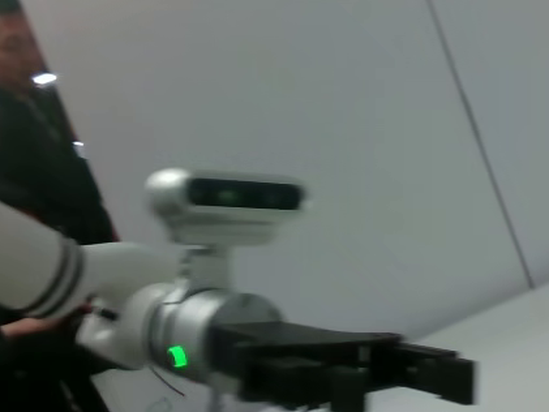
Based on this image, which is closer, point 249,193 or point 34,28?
point 249,193

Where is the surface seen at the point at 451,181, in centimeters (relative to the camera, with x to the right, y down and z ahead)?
(20.0, -2.7, 88.2)

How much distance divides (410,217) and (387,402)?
25.0 cm

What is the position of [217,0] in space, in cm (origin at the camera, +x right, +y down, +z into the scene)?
(-6.0, -21.9, 85.3)

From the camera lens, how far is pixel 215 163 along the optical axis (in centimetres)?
85.7

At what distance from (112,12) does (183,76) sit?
9.6 cm

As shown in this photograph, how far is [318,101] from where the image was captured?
0.865 metres

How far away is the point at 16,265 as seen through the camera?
1.652ft

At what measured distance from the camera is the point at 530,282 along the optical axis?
890 millimetres

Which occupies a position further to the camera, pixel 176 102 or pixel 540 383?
pixel 176 102

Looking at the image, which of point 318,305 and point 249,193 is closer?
point 249,193

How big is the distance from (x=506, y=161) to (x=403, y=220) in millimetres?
138

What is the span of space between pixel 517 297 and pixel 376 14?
34.8 cm

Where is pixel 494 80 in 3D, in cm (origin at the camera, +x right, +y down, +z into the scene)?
(24.9, -14.3, 88.4)

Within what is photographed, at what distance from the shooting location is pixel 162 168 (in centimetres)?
85.1

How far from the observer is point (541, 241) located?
35.14 inches

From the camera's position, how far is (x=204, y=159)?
856mm

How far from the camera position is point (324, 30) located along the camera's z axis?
86.4 cm

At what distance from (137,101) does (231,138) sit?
10.5 centimetres

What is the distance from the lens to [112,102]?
2.777ft

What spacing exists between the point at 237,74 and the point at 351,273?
0.819 feet
